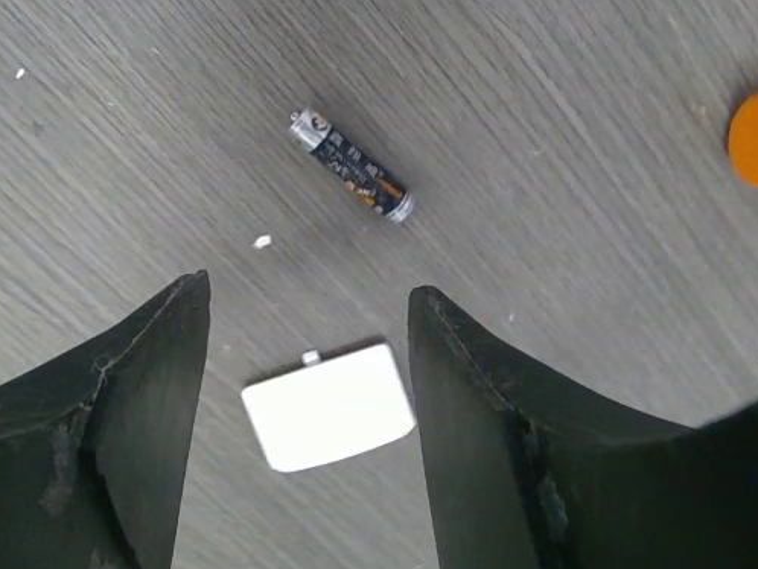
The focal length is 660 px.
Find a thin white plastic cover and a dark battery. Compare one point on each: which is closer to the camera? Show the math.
Thin white plastic cover: at (331, 410), depth ≈ 21.0 cm
Dark battery: at (366, 178), depth ≈ 18.2 cm
Depths: 18.2 < 21.0
Answer: dark battery
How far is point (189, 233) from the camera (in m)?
0.19
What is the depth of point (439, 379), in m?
0.10
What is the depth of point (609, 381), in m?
0.22
